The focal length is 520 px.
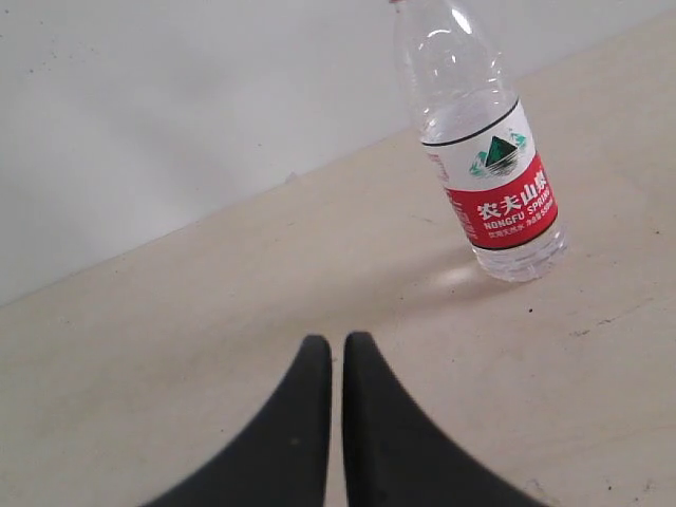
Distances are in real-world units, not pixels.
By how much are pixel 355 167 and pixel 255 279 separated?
0.685ft

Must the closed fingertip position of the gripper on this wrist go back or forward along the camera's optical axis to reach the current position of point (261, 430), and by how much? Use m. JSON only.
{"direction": "back", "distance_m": 0.043}

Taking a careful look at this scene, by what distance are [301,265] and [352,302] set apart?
107 millimetres

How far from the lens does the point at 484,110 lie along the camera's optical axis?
12.04 inches

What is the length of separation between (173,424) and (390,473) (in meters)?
0.420

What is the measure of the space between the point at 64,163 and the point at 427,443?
2.530ft

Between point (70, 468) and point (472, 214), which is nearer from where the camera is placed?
point (472, 214)

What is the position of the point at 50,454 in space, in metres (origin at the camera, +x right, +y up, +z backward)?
(-0.264, -0.207, -0.485)

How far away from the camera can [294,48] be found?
62.3cm

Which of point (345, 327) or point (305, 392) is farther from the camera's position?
point (345, 327)

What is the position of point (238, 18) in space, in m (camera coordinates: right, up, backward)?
(-0.113, 0.244, -0.605)

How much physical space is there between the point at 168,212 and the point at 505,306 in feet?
1.814

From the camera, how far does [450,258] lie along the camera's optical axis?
0.440m

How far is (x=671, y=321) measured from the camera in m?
0.298

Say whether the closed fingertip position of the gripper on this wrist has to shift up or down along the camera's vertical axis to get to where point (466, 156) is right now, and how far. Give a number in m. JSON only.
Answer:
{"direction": "up", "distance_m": 0.077}

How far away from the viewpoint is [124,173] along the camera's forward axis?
0.736 metres

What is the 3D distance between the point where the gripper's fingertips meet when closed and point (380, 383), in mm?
29

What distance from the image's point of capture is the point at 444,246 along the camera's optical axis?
45.7 cm

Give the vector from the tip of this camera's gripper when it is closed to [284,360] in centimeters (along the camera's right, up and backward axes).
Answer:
(-4.2, -7.8, -31.7)

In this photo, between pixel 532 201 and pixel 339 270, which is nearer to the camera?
pixel 532 201

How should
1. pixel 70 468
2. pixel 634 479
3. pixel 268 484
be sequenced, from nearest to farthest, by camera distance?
pixel 268 484 < pixel 634 479 < pixel 70 468

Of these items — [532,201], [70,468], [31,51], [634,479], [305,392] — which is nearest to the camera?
[305,392]

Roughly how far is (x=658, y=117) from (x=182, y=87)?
1.707 feet

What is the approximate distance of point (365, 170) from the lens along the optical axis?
0.656m

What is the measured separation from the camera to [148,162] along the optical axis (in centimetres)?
72.3

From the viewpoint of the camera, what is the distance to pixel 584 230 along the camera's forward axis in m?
0.389

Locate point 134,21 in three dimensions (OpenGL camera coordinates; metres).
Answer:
(-0.234, 0.243, -0.612)
